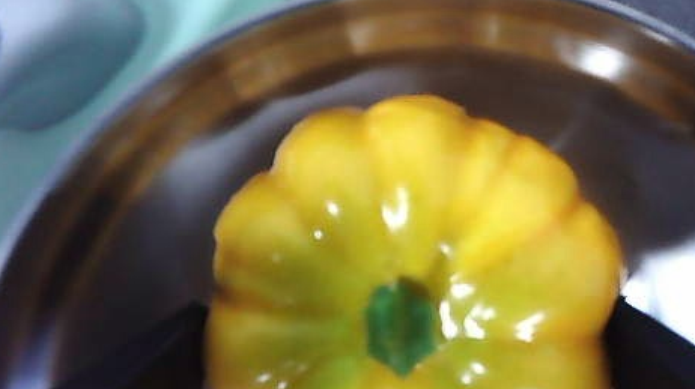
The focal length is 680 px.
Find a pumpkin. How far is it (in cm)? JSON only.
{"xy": [411, 307], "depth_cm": 9.9}
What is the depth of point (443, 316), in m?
0.102
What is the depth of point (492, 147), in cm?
10.8
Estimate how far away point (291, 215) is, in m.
0.105
